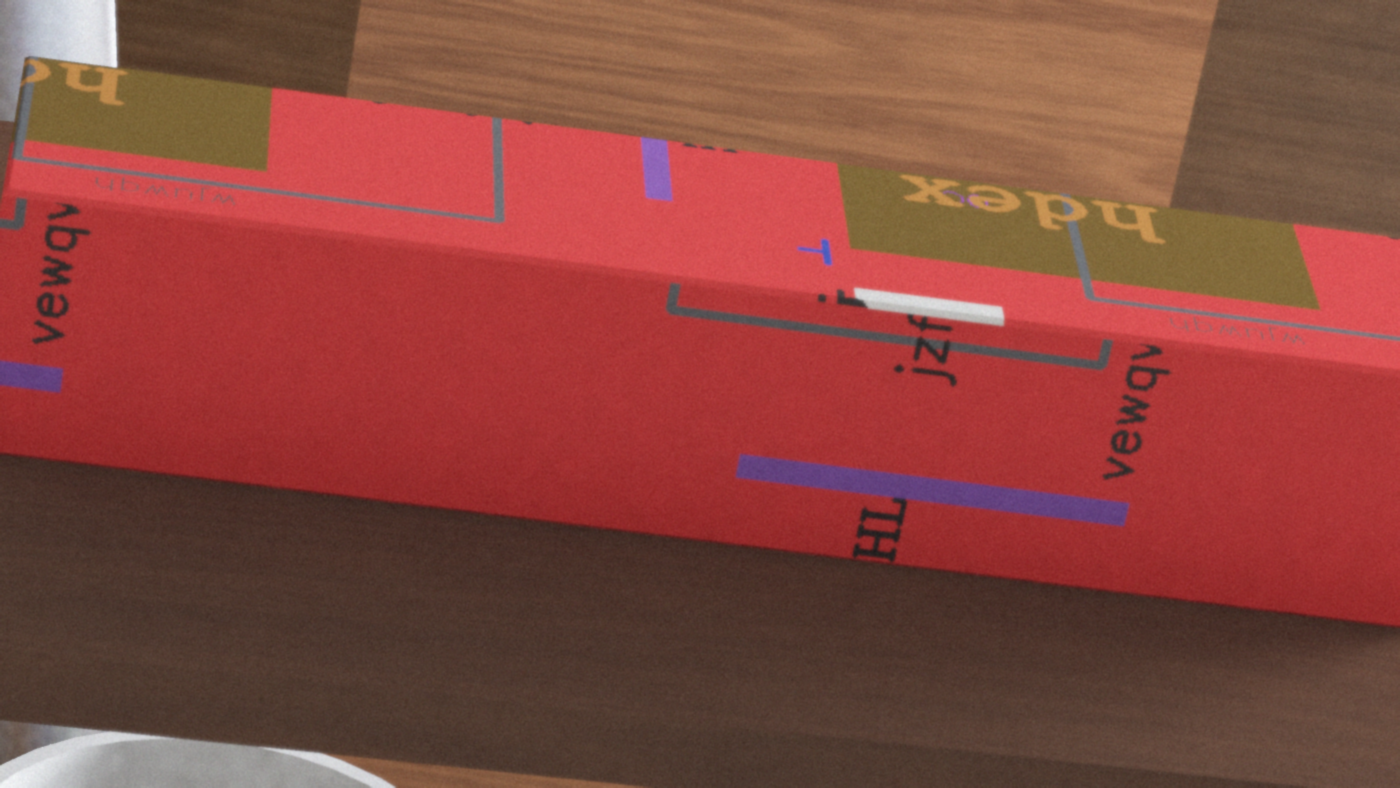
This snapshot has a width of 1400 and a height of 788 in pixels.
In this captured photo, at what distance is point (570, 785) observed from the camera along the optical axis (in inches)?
100.35

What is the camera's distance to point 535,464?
71.5cm

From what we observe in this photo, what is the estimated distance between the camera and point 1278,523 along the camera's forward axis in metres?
0.725

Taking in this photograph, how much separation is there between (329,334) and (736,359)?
2.20 inches

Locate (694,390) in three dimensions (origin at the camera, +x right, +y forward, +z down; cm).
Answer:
(-0.1, 71.0, 0.0)

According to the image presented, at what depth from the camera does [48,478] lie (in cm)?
70.7

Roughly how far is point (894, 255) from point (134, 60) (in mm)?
3296

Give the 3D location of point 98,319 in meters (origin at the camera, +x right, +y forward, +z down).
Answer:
(-0.082, 0.701, -0.010)

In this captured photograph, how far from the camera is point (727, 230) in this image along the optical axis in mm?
717

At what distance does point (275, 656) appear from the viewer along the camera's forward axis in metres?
0.677

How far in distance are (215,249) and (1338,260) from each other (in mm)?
164

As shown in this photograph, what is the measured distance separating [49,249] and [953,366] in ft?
0.409

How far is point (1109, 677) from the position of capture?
0.709 meters

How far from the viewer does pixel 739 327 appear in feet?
2.315

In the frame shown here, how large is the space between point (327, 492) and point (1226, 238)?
0.135 m

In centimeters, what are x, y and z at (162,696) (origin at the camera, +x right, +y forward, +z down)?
(-7.0, 67.2, 3.9)

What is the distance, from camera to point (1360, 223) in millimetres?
4092

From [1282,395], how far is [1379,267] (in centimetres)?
3.8
